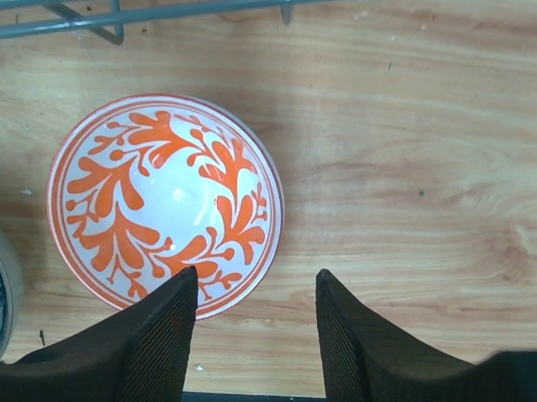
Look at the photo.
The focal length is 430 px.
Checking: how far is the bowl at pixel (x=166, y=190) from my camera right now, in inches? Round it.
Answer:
10
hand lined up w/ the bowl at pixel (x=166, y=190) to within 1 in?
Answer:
No
